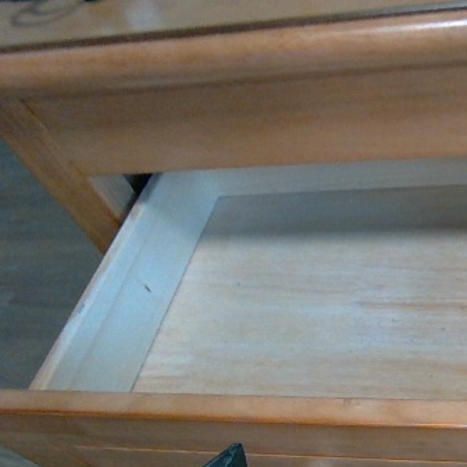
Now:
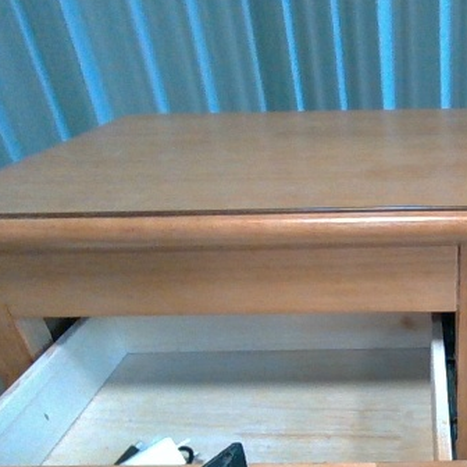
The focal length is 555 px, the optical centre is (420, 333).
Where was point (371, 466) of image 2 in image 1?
out of view
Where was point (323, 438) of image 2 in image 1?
[456, 308]
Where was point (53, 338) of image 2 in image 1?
[135, 192]
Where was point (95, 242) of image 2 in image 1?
[152, 79]
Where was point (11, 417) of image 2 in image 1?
[111, 298]
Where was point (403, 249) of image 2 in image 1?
out of view
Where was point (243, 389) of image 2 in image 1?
[356, 242]
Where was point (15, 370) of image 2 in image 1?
[103, 231]
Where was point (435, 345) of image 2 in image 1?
out of view
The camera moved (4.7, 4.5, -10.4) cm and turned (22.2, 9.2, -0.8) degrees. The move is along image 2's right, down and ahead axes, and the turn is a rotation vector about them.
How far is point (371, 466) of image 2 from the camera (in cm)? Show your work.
In image 1: out of view, so can't triangulate
Estimated depth: about 31.6 cm
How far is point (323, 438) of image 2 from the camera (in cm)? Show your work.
In image 1: (456, 308)
Lens distortion: small
With the camera's turn undone = (456, 308) rotated by (-22.2, -9.2, 0.8) degrees = (364, 531)
Parallax in y = 531 - 438 = 93 px
Pixels from centre = 531 - 333 = 198 px
Depth = (focal length * move down - pixels from centre * move ahead) / parallax = (555 * 4.5 - 198 * (-10.4)) / 93 = (2497.5 - (-2059.2)) / 93 = 4556.7 / 93 = 49.0 cm
